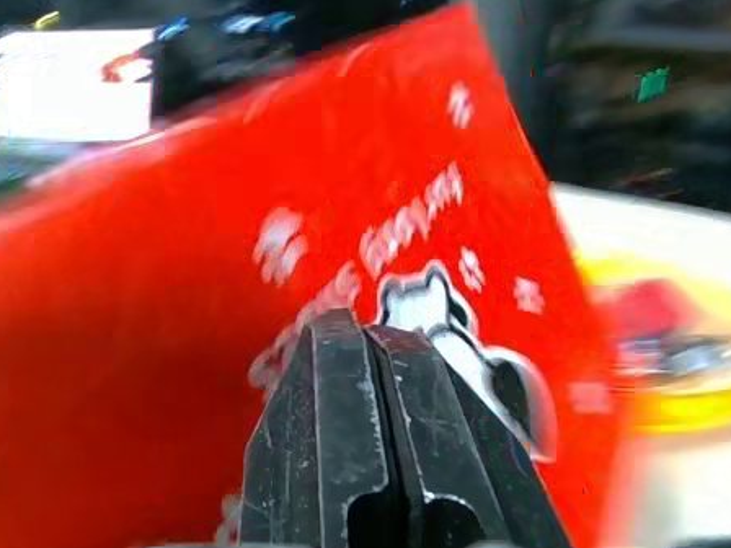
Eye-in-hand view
<question>What is the depth value of the point at 526,194, in centimetres?</question>
<answer>21.4</answer>
<question>Tell me the distance from the viewpoint to the point at 527,207. Report lengths in centimetres.</question>
<answer>21.3</answer>
<question>Can you tell if the point at 438,488 is closer to the camera than the point at 278,201?</question>
<answer>yes</answer>
<question>Give an estimate of the distance between the point at 527,207 and the point at 526,194. Report lengths in centimetres.</question>
<answer>0.5</answer>
<question>Tell which is farther away: the point at 372,413 or the point at 325,265.</question>
<answer>point at 325,265</answer>
<question>what depth is the point at 256,114 at
Report lengths in centimetres.</question>
<answer>13.1</answer>
